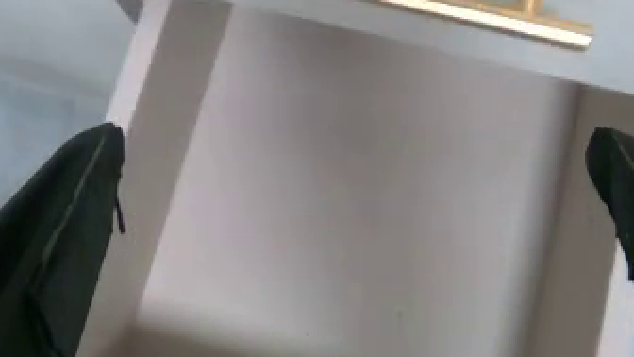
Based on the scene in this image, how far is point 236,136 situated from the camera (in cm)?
53.1

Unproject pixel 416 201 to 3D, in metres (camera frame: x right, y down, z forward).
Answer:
(0.082, 0.019, 0.517)

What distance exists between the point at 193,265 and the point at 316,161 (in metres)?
0.135

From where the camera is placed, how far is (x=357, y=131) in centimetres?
52.7

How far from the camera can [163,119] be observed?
1.490 ft

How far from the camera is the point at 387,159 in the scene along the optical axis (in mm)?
523

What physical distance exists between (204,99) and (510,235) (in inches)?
11.07

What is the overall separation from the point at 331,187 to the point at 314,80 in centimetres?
9.5

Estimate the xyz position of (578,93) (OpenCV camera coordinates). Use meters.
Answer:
(0.219, -0.072, 0.519)

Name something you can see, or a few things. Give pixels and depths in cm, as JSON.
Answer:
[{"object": "drawer", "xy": [355, 218], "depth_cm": 51.9}]

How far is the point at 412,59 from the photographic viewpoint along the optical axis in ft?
1.737

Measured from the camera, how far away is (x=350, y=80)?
0.533 meters

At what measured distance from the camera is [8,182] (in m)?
0.888

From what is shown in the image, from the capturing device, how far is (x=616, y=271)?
371 millimetres

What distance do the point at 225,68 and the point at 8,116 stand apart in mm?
522
